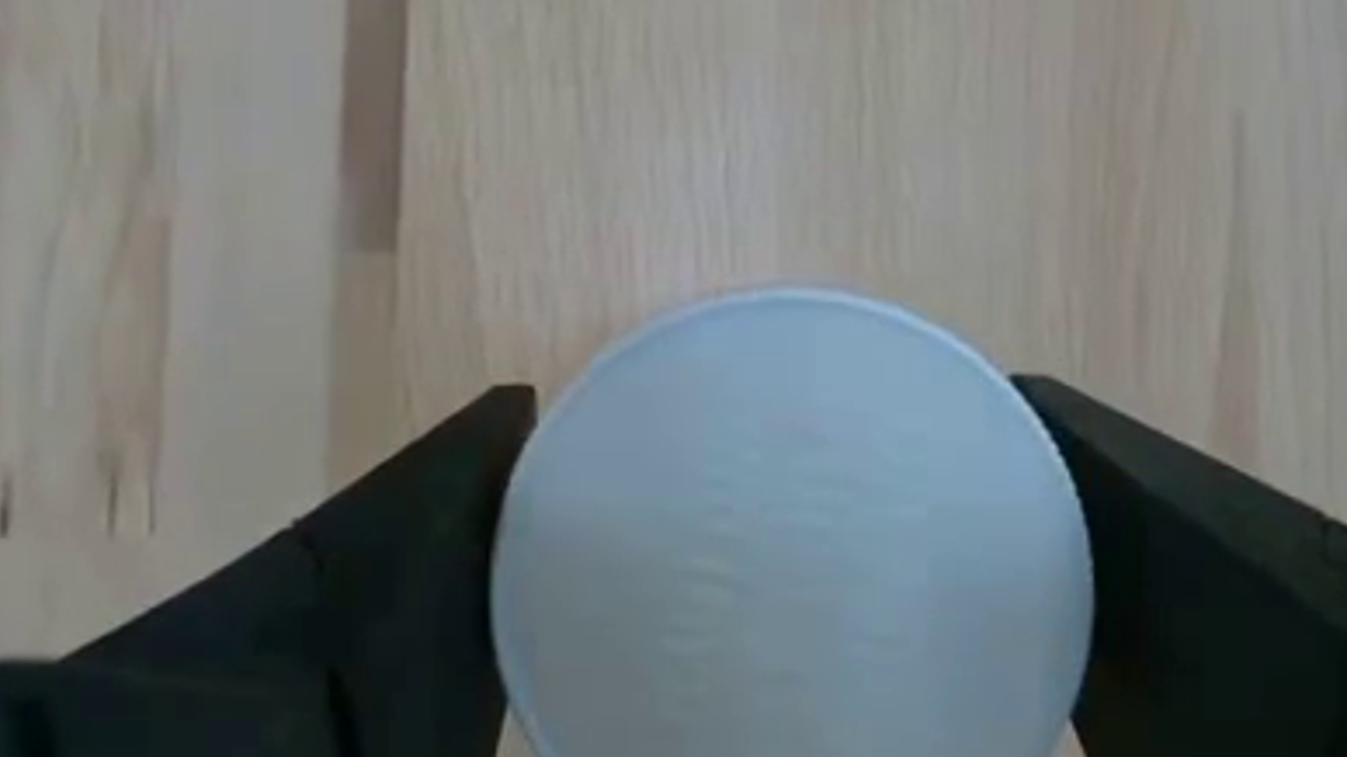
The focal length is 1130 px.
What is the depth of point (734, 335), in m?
0.08
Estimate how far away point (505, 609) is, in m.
0.08
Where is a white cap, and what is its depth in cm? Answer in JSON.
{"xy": [793, 543], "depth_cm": 8.1}
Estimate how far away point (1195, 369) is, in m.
0.20
